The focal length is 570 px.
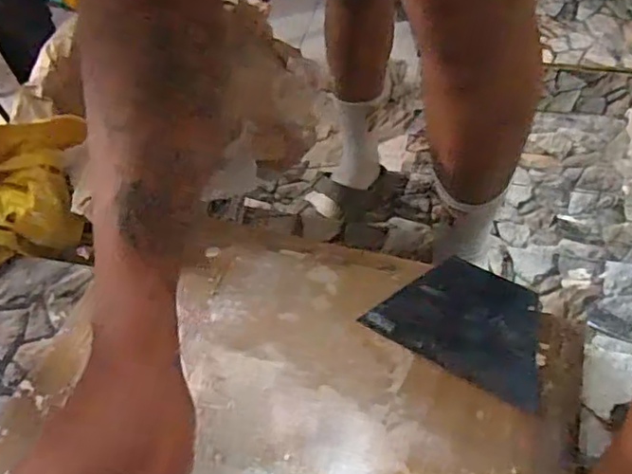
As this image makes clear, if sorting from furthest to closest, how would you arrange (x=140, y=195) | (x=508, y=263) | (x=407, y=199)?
1. (x=407, y=199)
2. (x=508, y=263)
3. (x=140, y=195)

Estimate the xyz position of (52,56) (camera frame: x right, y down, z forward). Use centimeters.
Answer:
(-28.0, -19.3, 62.5)

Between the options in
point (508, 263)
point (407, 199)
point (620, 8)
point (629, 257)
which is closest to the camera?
point (508, 263)

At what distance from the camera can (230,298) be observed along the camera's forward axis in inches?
19.15

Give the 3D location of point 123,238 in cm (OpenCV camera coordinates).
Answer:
(-10.1, 0.1, 30.6)

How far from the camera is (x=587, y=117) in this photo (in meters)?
1.207

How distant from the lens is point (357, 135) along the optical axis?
3.340ft

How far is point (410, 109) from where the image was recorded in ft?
4.839

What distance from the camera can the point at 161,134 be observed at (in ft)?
1.113

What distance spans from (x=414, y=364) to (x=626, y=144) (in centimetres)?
94.4

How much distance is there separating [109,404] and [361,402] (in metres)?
0.196

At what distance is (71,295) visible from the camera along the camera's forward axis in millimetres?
500

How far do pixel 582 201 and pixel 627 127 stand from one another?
0.835 feet

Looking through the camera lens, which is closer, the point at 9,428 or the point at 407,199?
the point at 9,428

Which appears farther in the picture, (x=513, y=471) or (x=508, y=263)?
(x=508, y=263)

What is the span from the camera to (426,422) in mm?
398

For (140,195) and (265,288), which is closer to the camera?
(140,195)

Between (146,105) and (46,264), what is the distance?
9.77 inches

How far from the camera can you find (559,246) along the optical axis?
3.232 feet

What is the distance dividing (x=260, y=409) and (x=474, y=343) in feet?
0.557

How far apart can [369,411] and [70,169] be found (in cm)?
35.6

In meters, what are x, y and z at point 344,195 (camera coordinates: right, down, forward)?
(0.052, -0.074, 1.016)

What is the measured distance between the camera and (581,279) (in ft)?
2.466
